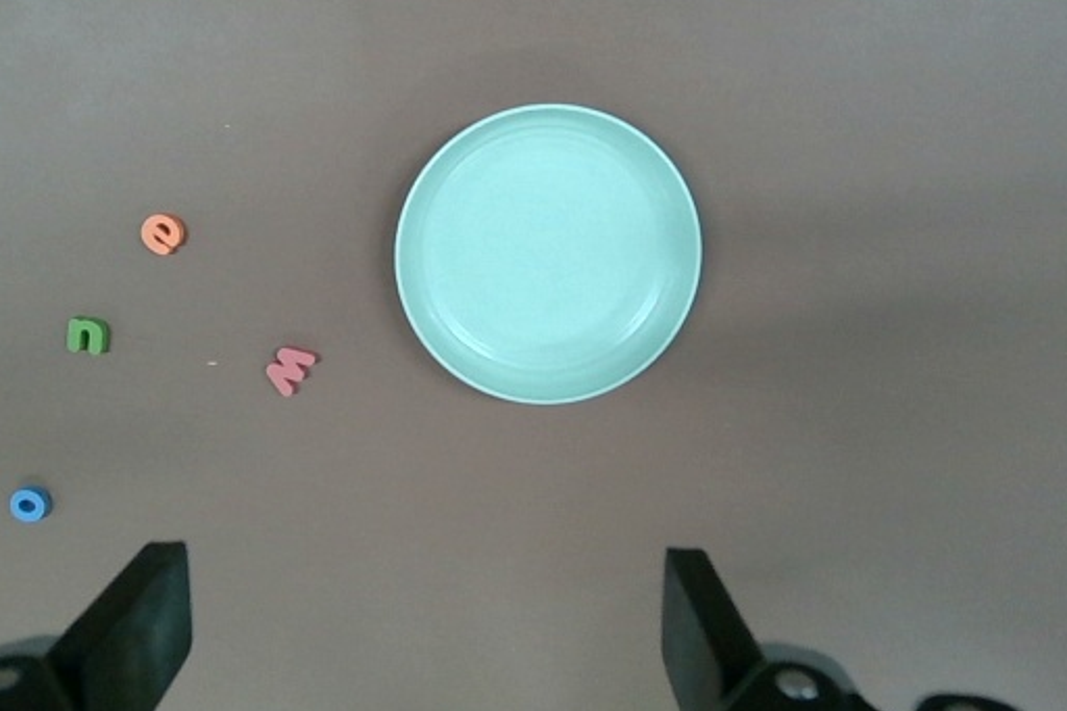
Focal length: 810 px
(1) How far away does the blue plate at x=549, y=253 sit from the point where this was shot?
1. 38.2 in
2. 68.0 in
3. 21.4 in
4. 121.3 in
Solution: 3
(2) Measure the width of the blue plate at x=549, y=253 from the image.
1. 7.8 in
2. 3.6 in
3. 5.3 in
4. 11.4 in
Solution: 1
